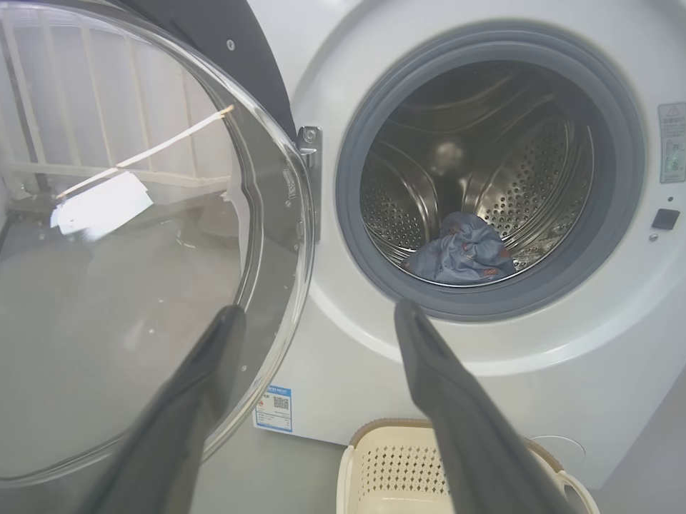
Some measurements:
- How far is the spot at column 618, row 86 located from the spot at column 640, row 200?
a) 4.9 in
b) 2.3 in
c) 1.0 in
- a
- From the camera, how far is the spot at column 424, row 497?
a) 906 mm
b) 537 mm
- b
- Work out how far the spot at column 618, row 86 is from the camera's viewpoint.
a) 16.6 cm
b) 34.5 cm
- b
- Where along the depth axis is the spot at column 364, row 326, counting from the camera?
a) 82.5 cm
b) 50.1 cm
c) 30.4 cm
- b
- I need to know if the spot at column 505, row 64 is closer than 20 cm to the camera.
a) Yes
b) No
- b
